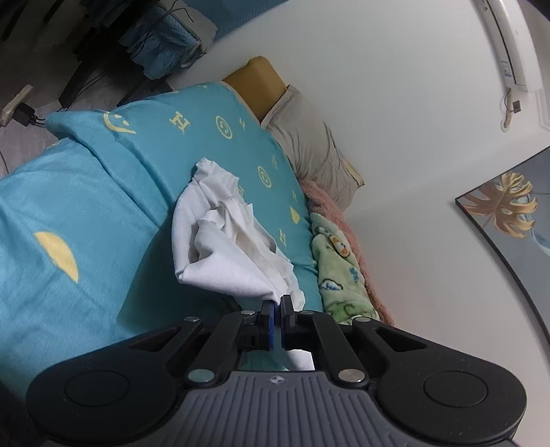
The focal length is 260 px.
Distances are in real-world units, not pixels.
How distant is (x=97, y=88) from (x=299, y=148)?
915 millimetres

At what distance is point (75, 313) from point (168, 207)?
20.0cm

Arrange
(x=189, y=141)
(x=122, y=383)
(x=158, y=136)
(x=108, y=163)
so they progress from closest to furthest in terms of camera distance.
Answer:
(x=122, y=383) → (x=108, y=163) → (x=158, y=136) → (x=189, y=141)

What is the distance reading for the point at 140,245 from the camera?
25.7 cm

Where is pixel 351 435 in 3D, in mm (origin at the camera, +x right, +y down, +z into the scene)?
(15, 39, 39)

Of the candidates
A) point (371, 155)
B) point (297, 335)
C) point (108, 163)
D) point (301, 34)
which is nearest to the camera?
point (297, 335)

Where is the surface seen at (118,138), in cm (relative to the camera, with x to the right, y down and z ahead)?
(-22.1, -14.0, 27.9)

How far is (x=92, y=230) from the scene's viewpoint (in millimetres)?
205

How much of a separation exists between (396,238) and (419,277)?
30.5cm

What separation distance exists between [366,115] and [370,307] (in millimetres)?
991

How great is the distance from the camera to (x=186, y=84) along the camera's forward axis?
3.573 ft

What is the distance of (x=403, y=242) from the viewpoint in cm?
123.7

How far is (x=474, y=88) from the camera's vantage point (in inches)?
39.57

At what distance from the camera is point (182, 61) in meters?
0.762

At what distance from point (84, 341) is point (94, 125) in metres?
0.271

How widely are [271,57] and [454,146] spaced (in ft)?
3.945

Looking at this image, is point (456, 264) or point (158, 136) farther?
point (456, 264)

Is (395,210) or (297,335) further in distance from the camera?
(395,210)

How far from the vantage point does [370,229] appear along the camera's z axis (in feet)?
4.734

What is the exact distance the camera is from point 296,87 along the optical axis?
1.116 meters

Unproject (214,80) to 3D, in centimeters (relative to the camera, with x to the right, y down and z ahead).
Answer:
(-33.3, -81.1, 108.8)

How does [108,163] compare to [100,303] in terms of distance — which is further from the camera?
[108,163]

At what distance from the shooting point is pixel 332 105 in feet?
3.846
